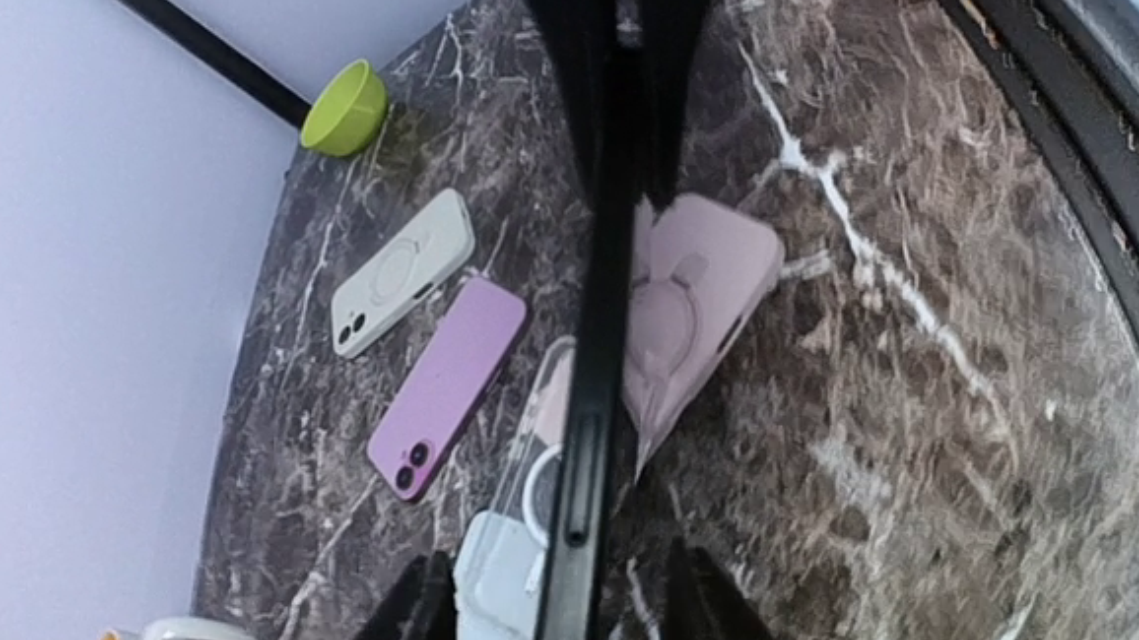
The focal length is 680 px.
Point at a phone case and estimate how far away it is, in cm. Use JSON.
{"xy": [432, 249], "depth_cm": 49.2}
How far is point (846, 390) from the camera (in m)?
0.26
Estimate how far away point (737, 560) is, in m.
0.25
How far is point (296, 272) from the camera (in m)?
0.66
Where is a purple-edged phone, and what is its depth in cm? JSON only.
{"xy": [424, 422], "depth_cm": 40.7}
